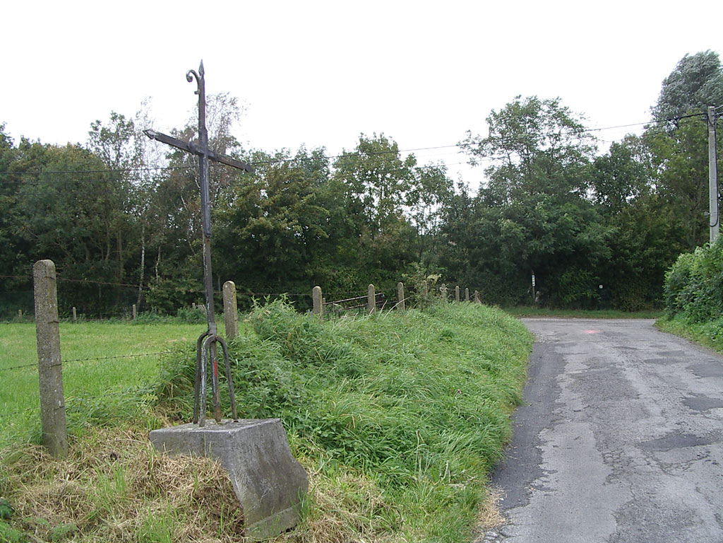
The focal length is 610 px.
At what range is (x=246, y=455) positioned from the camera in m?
4.15

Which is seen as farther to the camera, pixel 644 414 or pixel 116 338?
pixel 116 338

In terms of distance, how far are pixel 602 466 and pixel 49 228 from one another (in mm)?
34343

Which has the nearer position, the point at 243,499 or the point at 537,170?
the point at 243,499

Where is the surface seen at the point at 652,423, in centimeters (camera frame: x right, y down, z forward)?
(342, 178, 721)

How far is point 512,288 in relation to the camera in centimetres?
3838

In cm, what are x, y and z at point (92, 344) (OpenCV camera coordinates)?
(-605, 164, 1377)

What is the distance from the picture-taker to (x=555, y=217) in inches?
1353

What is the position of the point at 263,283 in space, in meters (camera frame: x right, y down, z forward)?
(-5.35, 0.67, 33.25)

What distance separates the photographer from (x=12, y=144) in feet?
129

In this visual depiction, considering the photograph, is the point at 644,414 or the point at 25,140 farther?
the point at 25,140

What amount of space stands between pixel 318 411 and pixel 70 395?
7.05ft

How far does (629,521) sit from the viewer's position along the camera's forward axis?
4.46 meters

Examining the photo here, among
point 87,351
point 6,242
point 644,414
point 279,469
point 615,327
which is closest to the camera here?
point 279,469

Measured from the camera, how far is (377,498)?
4570mm

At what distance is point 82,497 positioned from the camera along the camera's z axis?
3.84 metres

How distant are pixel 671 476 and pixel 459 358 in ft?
15.6

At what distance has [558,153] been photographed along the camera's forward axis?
37969mm

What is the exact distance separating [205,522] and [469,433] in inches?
125

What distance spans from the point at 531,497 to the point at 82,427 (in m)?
3.64

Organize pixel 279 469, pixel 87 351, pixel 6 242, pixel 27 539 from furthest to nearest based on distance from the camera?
pixel 6 242 → pixel 87 351 → pixel 279 469 → pixel 27 539

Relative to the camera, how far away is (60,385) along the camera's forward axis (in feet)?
14.4

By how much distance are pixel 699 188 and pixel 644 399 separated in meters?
32.0
